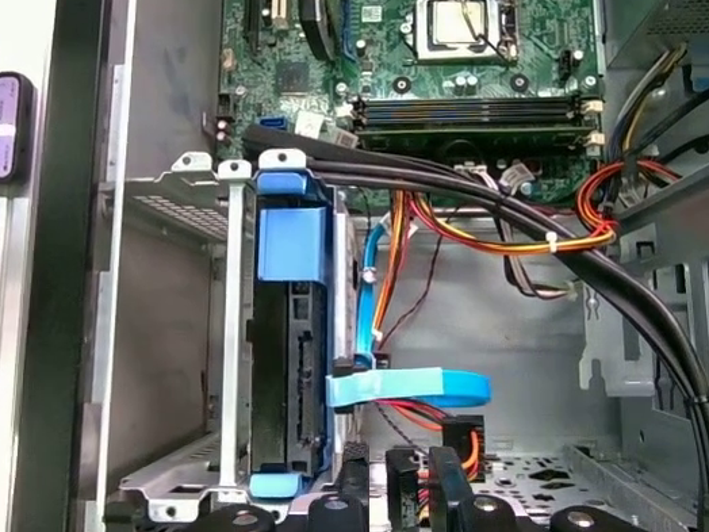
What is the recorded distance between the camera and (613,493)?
22.9 centimetres

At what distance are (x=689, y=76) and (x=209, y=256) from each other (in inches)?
12.98

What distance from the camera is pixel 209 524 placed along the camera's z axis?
10.5cm

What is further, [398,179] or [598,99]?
[598,99]

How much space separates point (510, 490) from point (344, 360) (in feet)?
0.485

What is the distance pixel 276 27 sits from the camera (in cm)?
35.1

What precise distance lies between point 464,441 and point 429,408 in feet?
0.071

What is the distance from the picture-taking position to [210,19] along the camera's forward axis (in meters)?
0.345

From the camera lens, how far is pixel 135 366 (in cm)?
24.4

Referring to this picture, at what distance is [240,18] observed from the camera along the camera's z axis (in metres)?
0.357

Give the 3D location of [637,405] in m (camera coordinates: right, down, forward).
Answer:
(0.153, 0.075, 0.284)

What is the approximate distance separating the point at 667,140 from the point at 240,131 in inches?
10.75

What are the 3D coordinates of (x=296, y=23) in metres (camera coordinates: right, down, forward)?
(-0.038, -0.161, 0.352)

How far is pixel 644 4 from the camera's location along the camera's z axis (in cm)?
28.3

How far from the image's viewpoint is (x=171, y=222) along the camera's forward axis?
10.70 inches

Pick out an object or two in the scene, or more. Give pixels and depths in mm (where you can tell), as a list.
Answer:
- disk (290,330): 192 mm
- drive cage (165,320): 281 mm
- blue cable (412,387)

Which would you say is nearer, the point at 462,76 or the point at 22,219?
the point at 462,76
